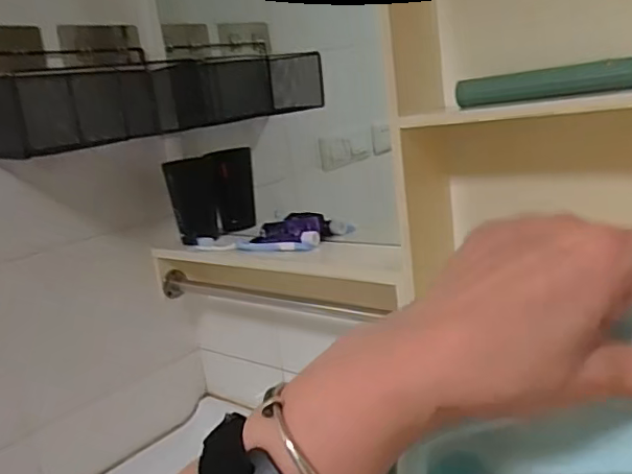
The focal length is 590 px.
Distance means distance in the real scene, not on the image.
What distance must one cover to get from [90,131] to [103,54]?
142 millimetres

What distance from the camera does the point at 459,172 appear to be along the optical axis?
0.676 m

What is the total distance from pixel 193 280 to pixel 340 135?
0.562 meters

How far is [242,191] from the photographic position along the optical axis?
977mm

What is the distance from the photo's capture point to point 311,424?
21.3 cm

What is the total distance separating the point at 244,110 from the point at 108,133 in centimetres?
32.7

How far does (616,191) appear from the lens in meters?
0.625

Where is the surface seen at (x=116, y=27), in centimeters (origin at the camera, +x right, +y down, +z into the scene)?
(-34.1, -35.8, 98.7)

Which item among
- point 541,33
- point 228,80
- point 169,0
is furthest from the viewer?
point 228,80

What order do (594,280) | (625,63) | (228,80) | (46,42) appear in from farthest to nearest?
(228,80) → (46,42) → (625,63) → (594,280)

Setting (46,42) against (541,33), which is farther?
(46,42)

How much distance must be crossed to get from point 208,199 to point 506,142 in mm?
469

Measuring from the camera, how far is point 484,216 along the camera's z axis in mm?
681

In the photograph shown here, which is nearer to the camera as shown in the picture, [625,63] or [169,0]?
[625,63]

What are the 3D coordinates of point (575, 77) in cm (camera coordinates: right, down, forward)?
(23.5, -14.5, 55.2)

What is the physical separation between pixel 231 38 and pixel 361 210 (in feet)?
1.620

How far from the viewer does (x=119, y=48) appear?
0.964 meters

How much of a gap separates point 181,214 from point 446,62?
0.461 m

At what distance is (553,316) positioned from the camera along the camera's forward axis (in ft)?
0.685

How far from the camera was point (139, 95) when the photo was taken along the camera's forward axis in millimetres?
955

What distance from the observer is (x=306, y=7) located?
1.227m

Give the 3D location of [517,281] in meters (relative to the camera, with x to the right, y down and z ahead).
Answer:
(0.072, 0.016, 0.217)

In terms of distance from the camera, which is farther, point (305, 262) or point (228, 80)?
point (228, 80)
